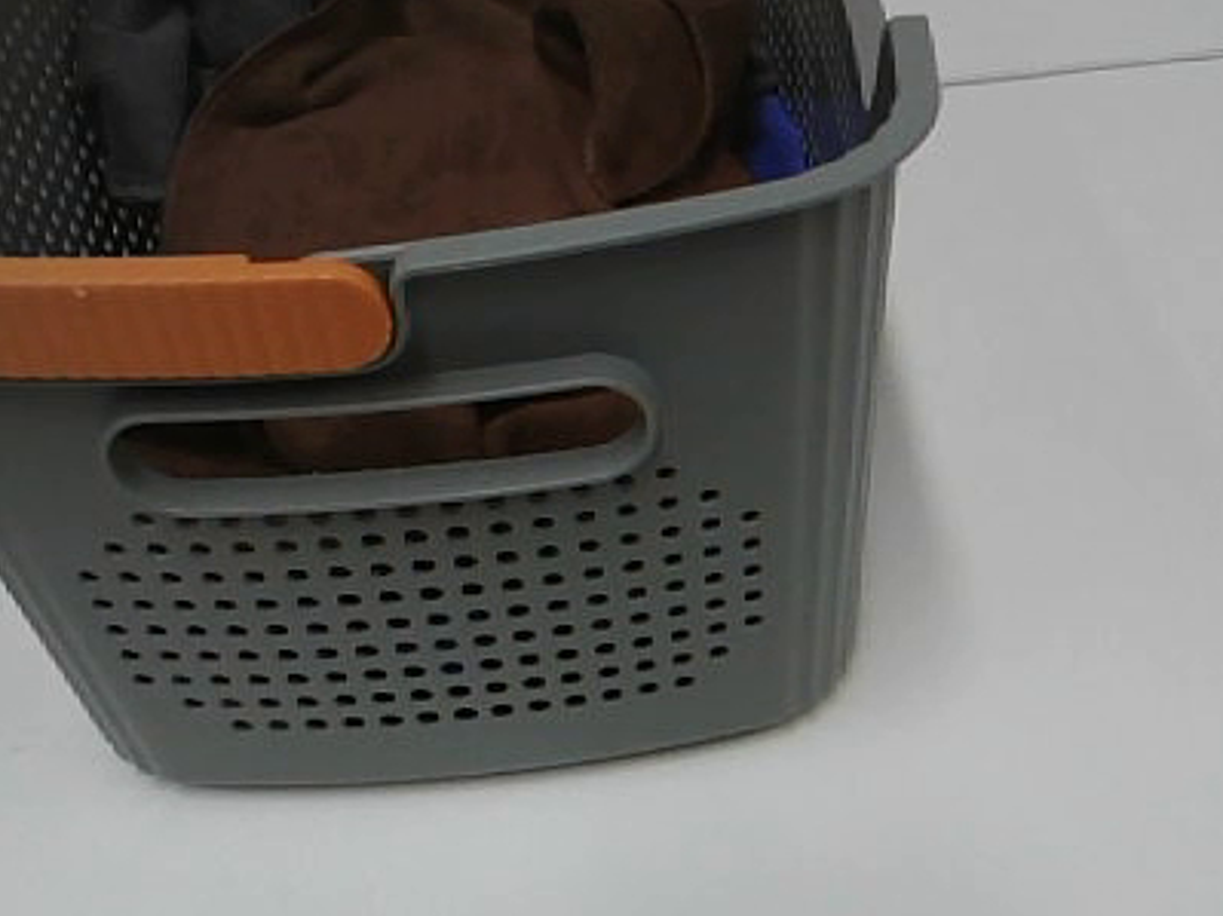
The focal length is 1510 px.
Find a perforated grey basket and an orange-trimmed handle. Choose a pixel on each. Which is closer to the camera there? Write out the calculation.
Perforated grey basket: at (639, 592), depth ≈ 39.0 cm
Orange-trimmed handle: at (200, 317), depth ≈ 30.0 cm
Comparison: 30.0 < 39.0
Answer: orange-trimmed handle
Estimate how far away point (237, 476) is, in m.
0.35
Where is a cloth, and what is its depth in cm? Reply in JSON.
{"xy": [160, 47], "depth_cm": 52.5}
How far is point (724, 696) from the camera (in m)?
0.43
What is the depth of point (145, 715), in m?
0.41
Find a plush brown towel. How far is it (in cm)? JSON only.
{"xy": [412, 111], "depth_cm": 52.5}
